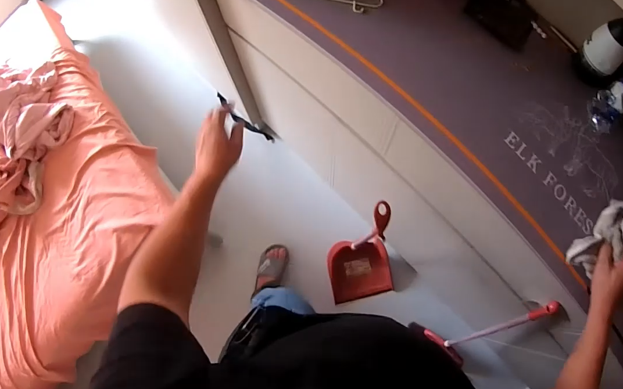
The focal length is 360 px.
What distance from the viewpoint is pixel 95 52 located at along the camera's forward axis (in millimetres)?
1740

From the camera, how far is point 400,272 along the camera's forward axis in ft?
4.575

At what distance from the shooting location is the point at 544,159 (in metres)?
0.544

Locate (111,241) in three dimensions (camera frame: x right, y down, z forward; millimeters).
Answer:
(-633, 150, 1000)

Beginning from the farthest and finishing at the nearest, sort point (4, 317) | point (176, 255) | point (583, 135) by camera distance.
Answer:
point (4, 317)
point (583, 135)
point (176, 255)

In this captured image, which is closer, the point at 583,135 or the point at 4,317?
the point at 583,135

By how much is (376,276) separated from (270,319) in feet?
2.932

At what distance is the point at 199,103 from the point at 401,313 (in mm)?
1350

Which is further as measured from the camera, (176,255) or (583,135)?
(583,135)

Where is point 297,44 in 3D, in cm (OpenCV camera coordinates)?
(-2.6, -29.9, 66.9)

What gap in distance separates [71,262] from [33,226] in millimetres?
237

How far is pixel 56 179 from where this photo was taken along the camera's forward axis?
1.052m

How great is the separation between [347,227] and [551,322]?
1.211m

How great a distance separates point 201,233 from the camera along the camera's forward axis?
19.65 inches

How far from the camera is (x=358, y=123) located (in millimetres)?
746

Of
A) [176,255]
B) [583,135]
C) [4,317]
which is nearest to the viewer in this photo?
[176,255]

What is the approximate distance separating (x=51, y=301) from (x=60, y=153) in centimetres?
53.5

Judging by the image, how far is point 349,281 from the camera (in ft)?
4.530

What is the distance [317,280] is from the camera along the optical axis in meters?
1.495

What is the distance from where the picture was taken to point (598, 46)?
0.489 m

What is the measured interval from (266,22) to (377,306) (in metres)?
1.121

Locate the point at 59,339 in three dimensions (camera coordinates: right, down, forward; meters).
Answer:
(-0.847, 0.498, 0.917)

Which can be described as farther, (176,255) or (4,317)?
(4,317)
